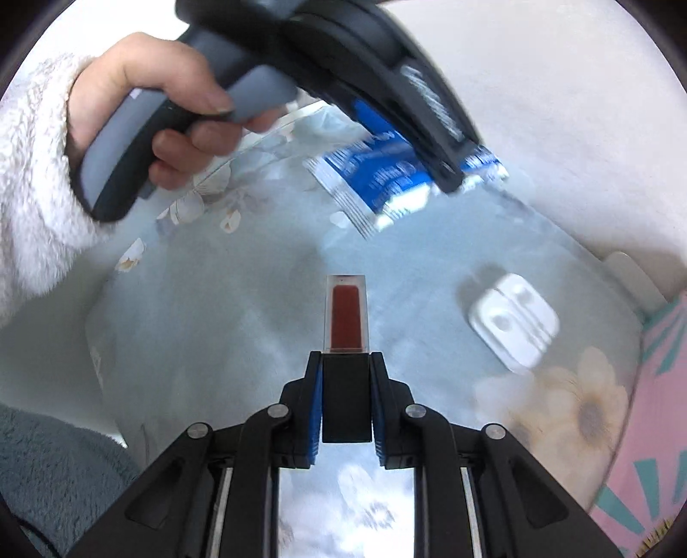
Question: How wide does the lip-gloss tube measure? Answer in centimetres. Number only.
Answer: 1.9

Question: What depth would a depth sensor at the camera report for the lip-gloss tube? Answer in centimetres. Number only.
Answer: 11.8

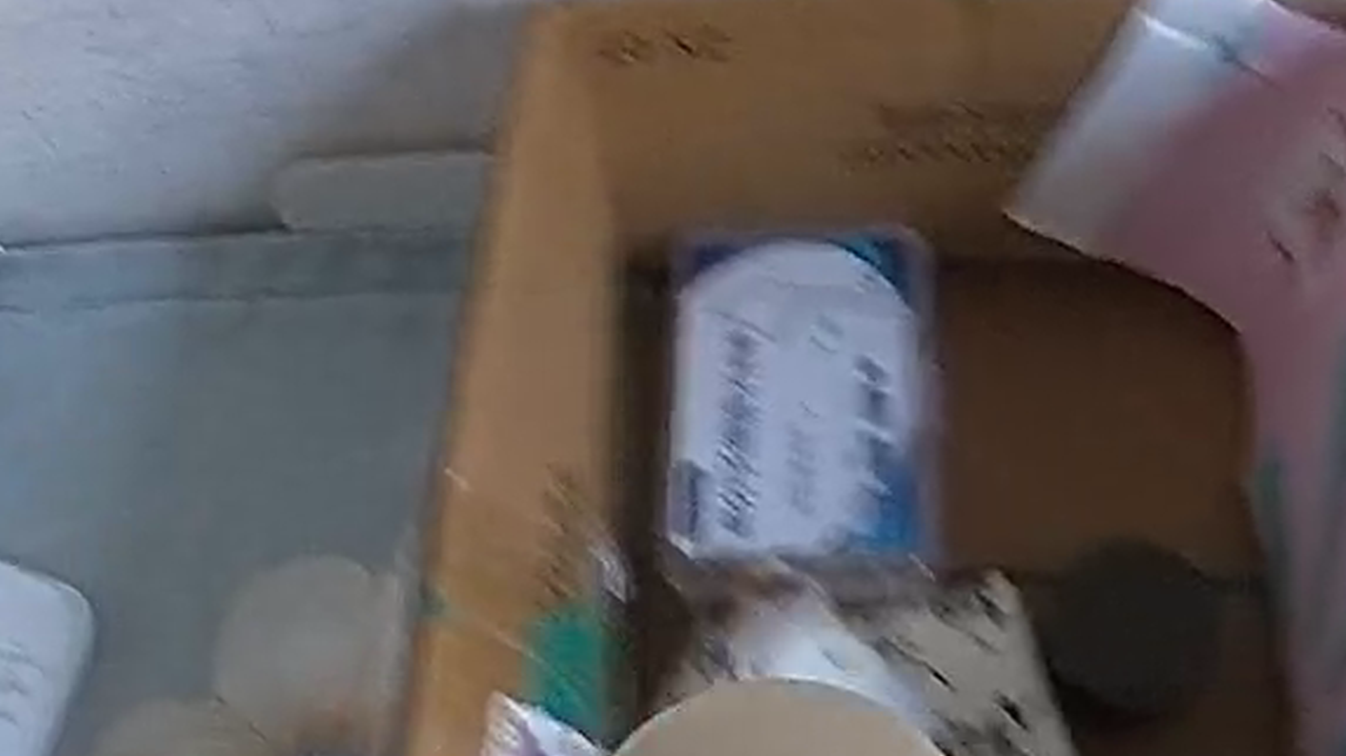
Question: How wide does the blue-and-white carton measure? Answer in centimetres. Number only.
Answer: 5.5

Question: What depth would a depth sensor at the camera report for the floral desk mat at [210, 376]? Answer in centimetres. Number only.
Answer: 35.8

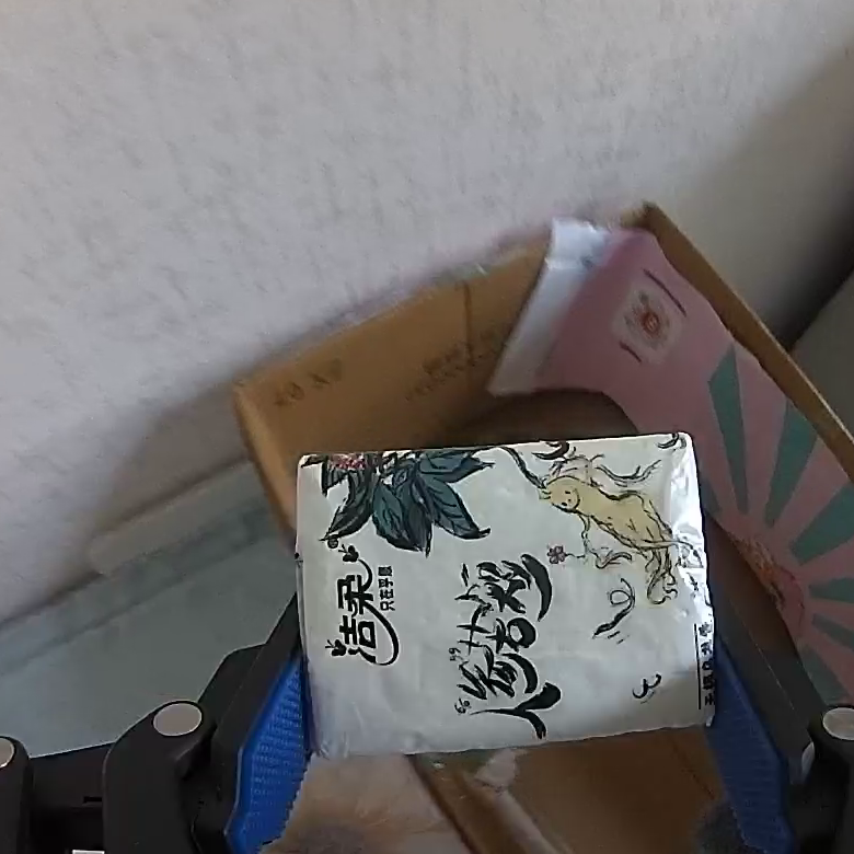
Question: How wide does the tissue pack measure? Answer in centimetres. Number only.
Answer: 6.1

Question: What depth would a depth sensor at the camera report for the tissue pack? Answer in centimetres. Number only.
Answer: 9.5

